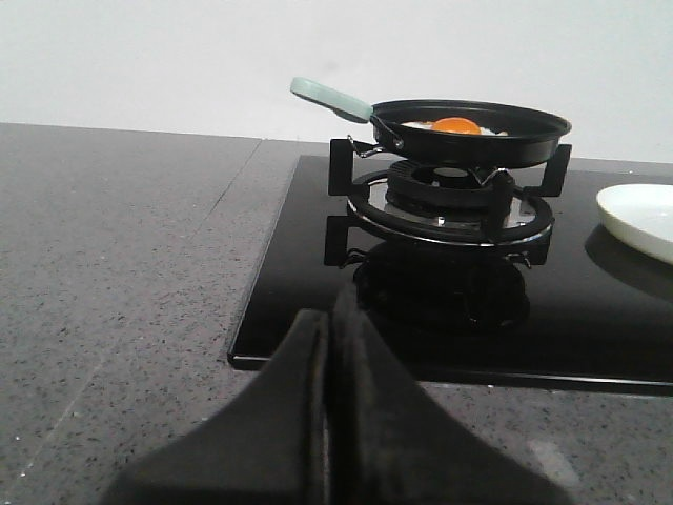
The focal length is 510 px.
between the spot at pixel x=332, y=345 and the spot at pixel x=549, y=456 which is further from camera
spot at pixel x=549, y=456

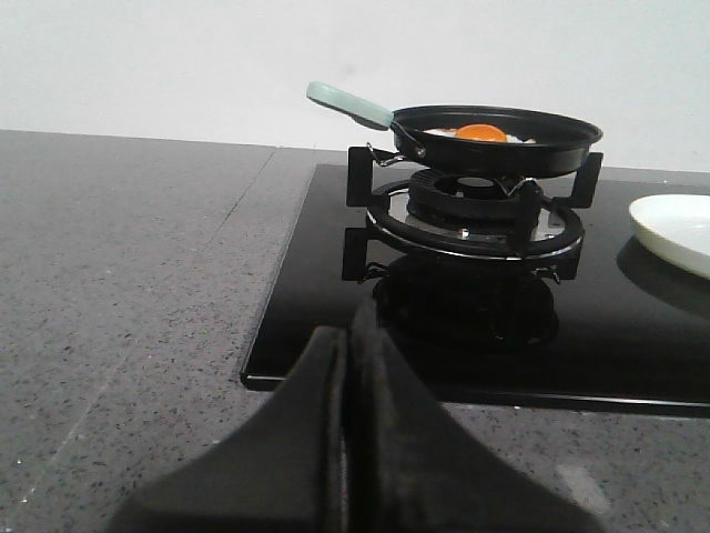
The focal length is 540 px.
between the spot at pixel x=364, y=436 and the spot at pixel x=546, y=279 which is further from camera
spot at pixel x=546, y=279

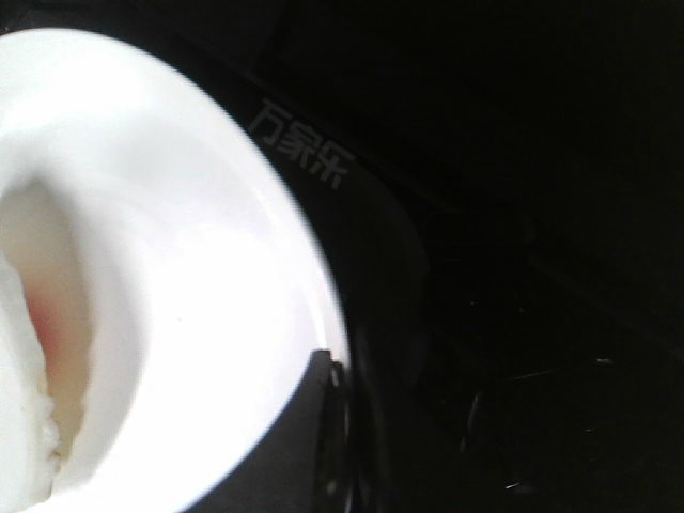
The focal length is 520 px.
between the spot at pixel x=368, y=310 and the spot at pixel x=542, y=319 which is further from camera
spot at pixel x=542, y=319

